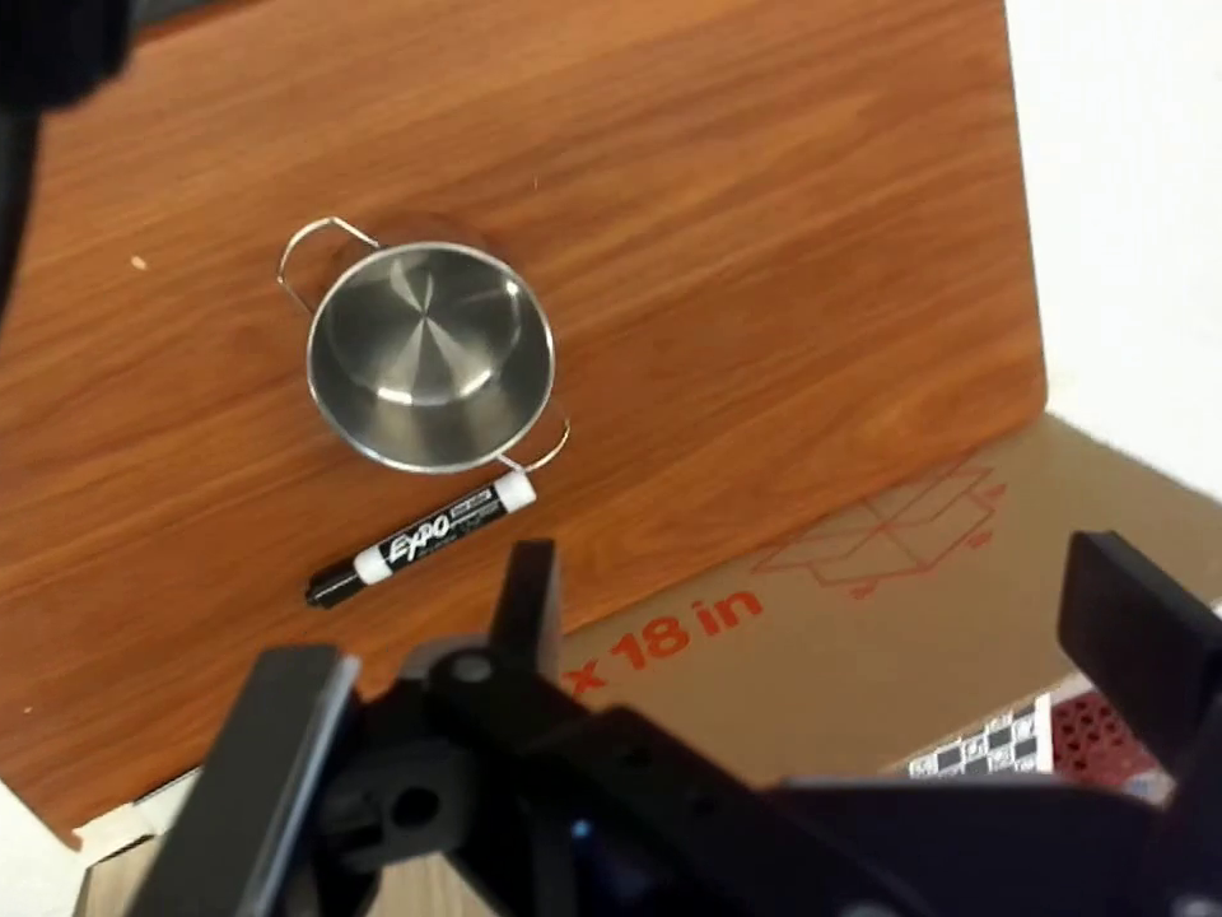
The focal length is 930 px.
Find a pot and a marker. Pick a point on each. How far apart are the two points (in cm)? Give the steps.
Pot: pixel (424, 433), depth ≈ 40.4 cm
Marker: pixel (438, 535), depth ≈ 45.0 cm
Gap in the image plane ≈ 4.8 cm
Depth gap = 45.0 - 40.4 = 4.6 cm
Distance = √(gap in the image plane² + depth gap²) = √(4.8² + 4.6²) = 6.6 cm
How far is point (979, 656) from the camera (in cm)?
41.9
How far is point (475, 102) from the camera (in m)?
0.382
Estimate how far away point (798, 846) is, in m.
0.076
